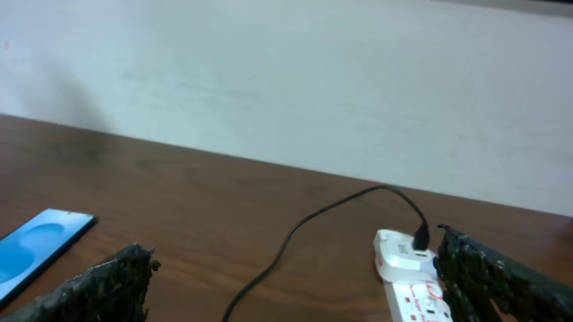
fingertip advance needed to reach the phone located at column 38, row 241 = 20.2 centimeters.
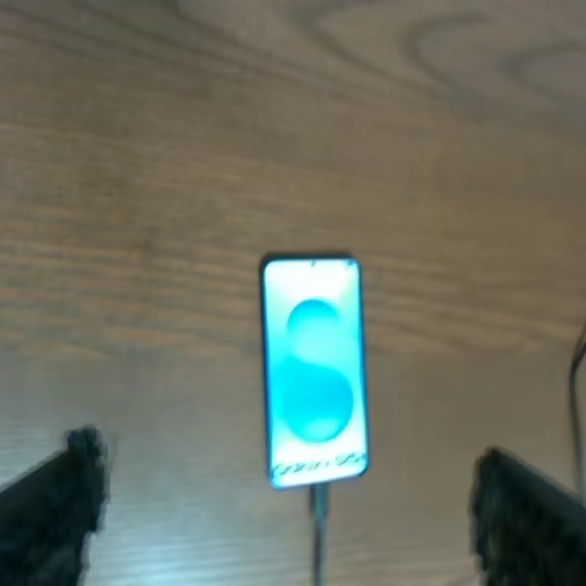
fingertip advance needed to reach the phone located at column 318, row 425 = 22.2 centimeters.
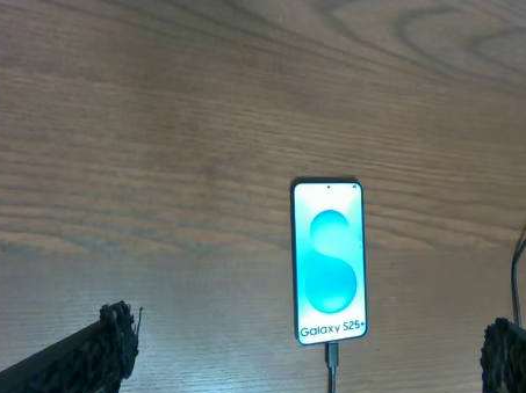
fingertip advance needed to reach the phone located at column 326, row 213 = 26.1 centimeters.
